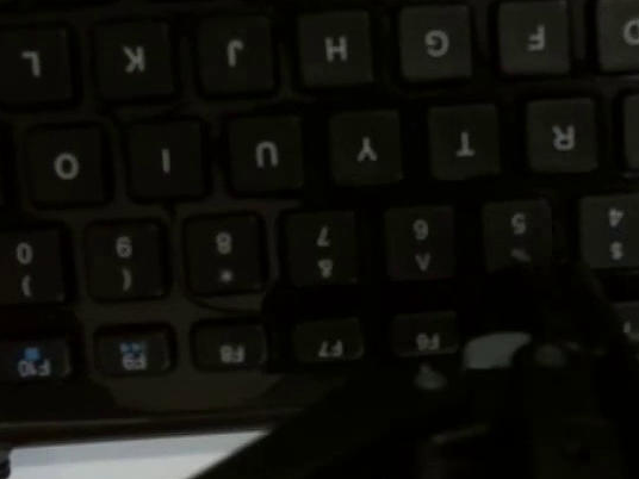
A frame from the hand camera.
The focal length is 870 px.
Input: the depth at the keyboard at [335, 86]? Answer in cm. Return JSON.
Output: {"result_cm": 16.7}
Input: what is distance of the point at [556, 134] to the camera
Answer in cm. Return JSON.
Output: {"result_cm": 16.6}
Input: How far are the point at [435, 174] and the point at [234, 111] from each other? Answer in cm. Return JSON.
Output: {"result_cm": 4.1}
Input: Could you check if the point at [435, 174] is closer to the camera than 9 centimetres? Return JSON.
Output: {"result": false}
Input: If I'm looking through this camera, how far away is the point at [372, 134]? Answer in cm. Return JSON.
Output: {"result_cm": 16.7}
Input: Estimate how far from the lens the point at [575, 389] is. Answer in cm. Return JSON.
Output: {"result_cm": 11.8}
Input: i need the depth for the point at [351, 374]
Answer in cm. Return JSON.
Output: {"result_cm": 17.5}
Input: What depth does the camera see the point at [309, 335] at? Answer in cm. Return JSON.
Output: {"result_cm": 17.2}
